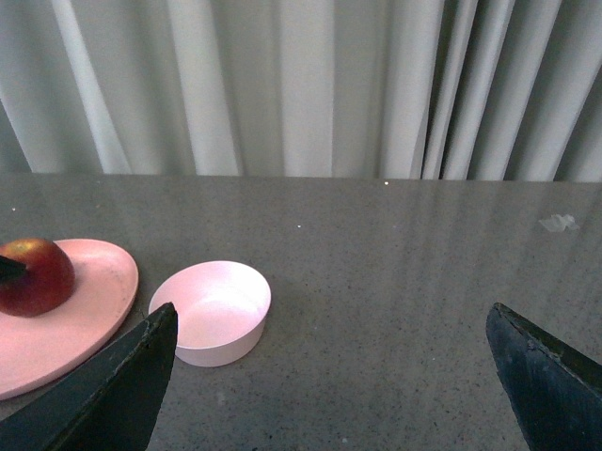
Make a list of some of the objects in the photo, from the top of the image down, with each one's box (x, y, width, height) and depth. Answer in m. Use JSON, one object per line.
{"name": "red apple", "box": [0, 238, 75, 79], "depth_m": 0.401}
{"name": "pink plate", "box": [0, 239, 138, 161], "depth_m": 0.377}
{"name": "pink bowl", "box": [149, 261, 122, 106], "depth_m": 0.428}

